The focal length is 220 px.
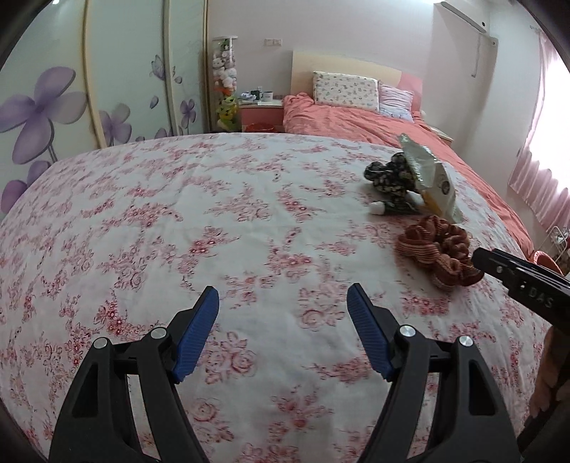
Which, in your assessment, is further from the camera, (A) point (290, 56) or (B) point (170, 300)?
(A) point (290, 56)

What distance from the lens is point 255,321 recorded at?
14.7cm

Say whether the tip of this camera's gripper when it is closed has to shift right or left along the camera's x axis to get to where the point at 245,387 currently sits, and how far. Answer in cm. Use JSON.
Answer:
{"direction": "left", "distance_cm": 2.4}

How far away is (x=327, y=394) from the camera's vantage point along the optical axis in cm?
11.1

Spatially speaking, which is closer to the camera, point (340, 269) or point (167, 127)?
point (340, 269)

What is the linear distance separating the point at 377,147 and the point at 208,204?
0.37 m

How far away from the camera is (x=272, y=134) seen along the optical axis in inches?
16.21

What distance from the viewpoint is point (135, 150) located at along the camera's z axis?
1.186ft

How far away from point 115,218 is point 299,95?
81.84 inches

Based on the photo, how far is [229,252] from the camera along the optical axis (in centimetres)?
19.1

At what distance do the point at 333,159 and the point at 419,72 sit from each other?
2.66 meters

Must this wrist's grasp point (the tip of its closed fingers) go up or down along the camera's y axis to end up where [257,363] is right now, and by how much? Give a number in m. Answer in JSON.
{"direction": "down", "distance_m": 0.050}

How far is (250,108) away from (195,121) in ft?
1.82

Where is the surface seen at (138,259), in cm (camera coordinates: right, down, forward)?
(-13.9, 2.6, 17.5)

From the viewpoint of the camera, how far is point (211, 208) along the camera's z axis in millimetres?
233

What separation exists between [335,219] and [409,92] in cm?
256.1

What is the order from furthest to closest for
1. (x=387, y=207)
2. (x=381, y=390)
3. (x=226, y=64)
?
(x=226, y=64)
(x=387, y=207)
(x=381, y=390)

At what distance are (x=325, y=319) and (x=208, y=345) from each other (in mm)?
86

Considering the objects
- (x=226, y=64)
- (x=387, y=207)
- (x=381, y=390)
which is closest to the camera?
(x=381, y=390)

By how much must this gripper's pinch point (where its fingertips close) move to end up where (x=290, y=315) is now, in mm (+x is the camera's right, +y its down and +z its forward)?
(5, 25, 22)

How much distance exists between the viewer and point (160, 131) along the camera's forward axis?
1259mm

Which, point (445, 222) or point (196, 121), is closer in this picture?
point (445, 222)

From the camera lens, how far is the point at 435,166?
201 mm

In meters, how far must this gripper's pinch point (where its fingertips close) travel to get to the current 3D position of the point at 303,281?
0.05

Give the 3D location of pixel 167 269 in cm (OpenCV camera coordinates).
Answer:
(-10.1, 3.2, 17.1)

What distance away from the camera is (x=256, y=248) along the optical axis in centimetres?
19.6

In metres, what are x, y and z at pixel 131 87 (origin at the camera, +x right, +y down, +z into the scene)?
(-0.857, -0.821, 0.805)
